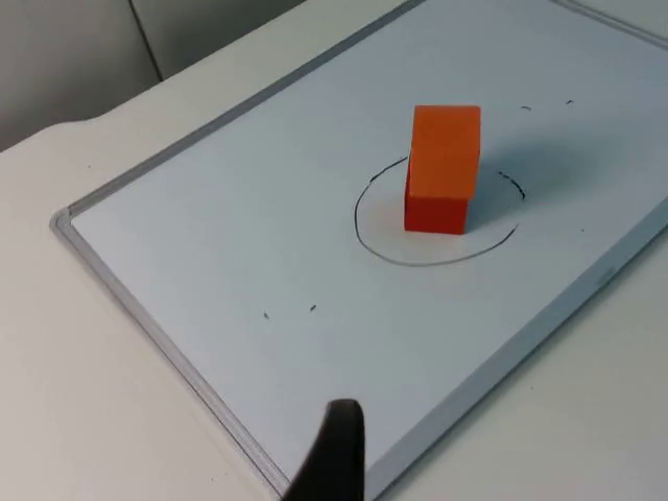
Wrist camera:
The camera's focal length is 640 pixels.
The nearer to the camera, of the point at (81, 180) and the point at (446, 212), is the point at (446, 212).
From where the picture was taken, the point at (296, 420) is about 0.454 m away.
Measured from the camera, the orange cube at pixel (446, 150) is 0.473 m away.
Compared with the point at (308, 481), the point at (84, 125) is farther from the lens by 0.614 m.
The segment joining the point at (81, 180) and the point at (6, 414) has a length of 0.252 m.
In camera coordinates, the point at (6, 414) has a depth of 0.485 m.
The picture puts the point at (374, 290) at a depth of 0.512 m.
